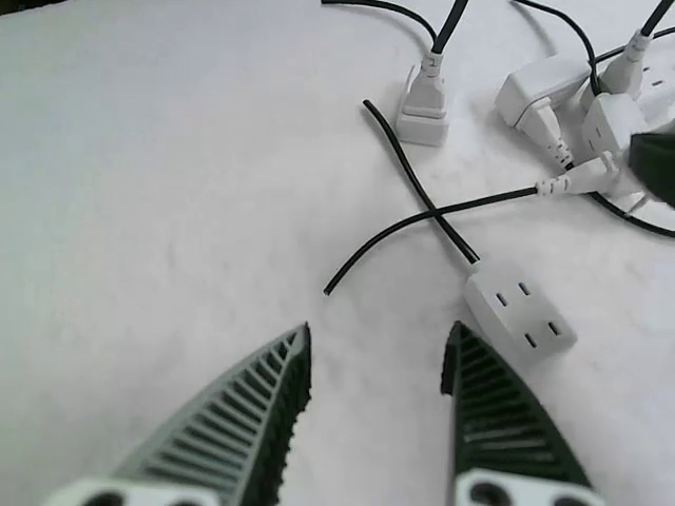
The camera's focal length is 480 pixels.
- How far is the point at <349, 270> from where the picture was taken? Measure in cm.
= 22.3
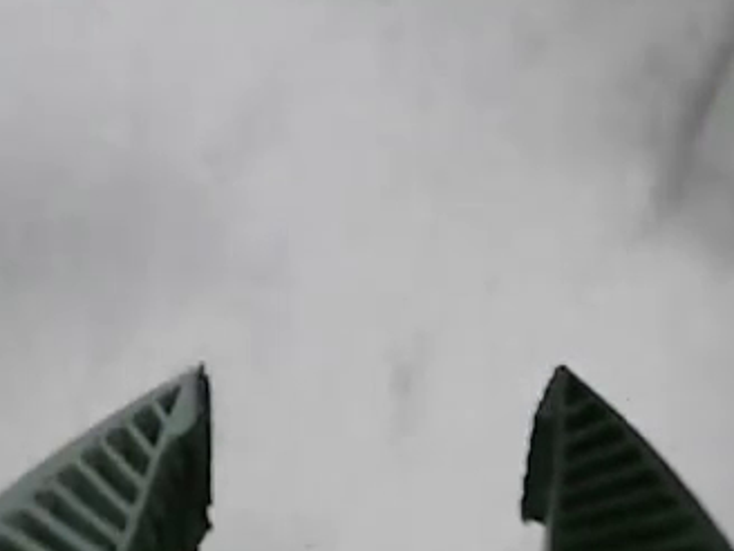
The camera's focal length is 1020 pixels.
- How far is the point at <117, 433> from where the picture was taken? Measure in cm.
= 11.2
